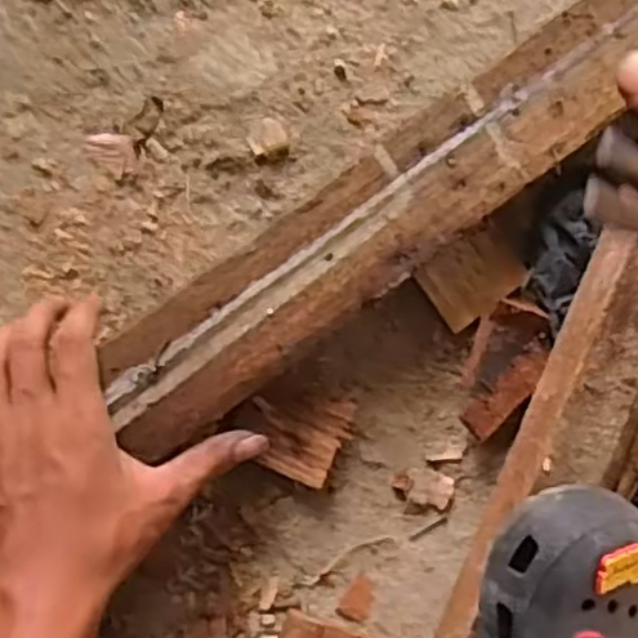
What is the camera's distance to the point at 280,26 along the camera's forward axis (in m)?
0.489

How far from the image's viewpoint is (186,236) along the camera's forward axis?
480 millimetres

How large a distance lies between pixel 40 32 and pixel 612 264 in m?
0.345

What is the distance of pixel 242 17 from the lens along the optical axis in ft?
1.600

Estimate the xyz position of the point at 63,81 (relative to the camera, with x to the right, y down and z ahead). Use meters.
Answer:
(-0.146, -0.135, 0.480)

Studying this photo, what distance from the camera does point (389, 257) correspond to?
44.2cm

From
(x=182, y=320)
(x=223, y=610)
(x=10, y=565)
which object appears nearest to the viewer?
(x=10, y=565)

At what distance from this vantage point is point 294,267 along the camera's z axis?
0.435 metres

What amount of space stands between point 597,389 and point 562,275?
0.072 meters

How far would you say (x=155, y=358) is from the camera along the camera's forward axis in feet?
1.400

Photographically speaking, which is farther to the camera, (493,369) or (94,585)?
(493,369)

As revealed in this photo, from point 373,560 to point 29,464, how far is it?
0.200 m

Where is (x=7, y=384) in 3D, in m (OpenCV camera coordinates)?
(-0.150, 0.032, 0.406)

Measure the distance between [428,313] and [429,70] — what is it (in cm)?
14.3

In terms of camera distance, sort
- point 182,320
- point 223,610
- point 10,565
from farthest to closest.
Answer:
point 223,610
point 182,320
point 10,565

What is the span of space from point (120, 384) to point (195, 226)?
0.357 ft

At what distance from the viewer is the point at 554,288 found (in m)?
0.473

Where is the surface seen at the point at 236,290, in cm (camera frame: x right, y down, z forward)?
(-4.2, -1.5, 43.2)

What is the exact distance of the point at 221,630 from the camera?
466 mm

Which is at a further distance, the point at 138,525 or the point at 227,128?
the point at 227,128

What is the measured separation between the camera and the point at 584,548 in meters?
0.380

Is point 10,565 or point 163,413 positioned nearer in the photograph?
point 10,565

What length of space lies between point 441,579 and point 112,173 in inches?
11.79
